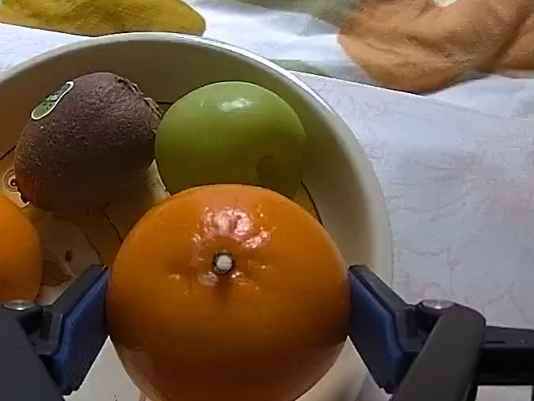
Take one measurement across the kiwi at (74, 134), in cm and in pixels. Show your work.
Physical size ≈ 4.8 cm
Edge pixels: (41, 101), (127, 188)
Apparent size = √((127 − 41)² + (188 − 101)²) = 122 px
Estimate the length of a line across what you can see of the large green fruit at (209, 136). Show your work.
Physical size ≈ 5.3 cm
Edge pixels: (156, 135), (305, 140)
Apparent size = √((305 − 156)² + (140 − 135)²) = 149 px
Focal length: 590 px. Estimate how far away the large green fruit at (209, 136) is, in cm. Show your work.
Depth = focal length × physical size ÷ apparent size = 590 × 5.3 ÷ 149 = 21.0 cm
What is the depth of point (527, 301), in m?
0.20
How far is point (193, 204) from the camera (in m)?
0.13
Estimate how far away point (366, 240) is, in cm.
19.1
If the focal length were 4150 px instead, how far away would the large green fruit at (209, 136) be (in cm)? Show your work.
Depth = focal length × physical size ÷ apparent size = 4150 × 5.3 ÷ 149 = 147.6 cm
